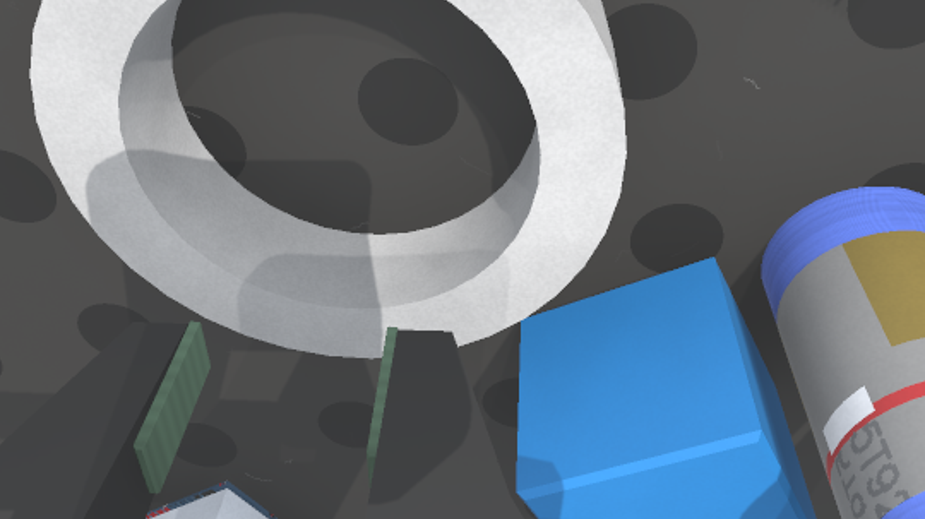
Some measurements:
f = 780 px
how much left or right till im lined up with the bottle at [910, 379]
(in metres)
0.094 metres to the right
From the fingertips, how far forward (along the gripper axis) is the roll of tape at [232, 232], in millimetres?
60 millimetres
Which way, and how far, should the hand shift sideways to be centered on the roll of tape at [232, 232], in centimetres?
3.1 centimetres to the left
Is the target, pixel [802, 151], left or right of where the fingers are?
right
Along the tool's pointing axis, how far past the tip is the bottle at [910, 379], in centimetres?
1.9 centimetres
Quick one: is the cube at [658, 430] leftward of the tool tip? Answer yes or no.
no
